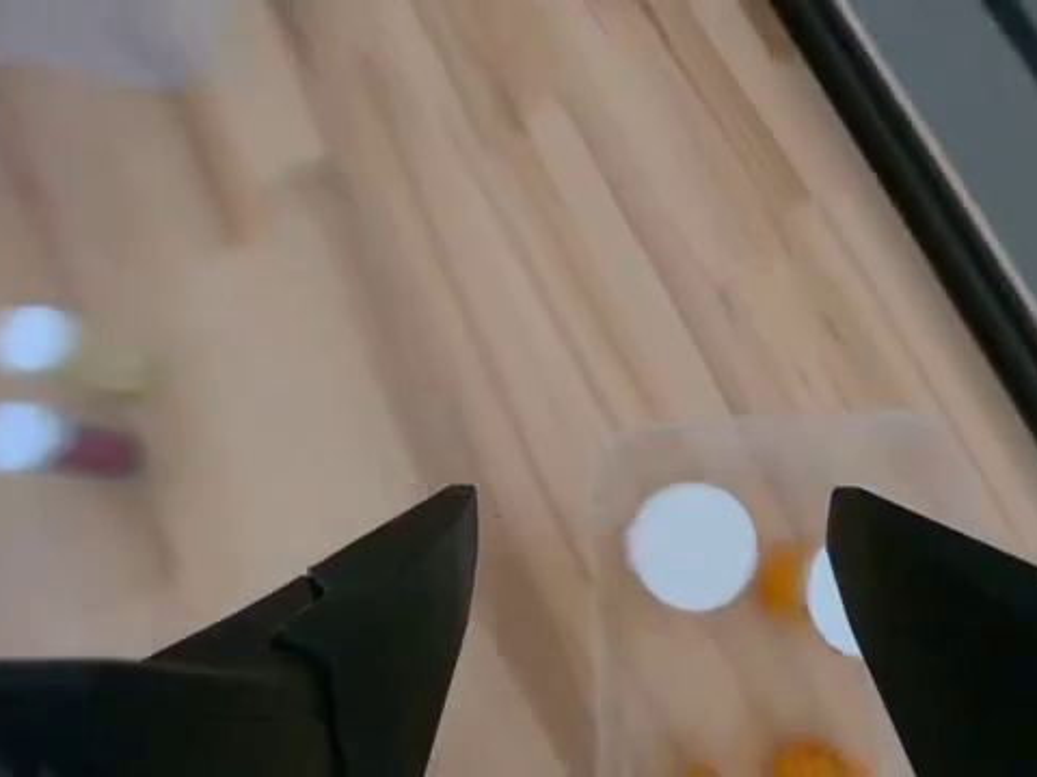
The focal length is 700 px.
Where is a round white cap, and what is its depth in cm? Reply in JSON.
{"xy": [690, 536], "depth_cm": 26.1}
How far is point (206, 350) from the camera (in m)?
0.327
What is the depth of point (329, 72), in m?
0.362
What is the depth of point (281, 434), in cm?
32.2
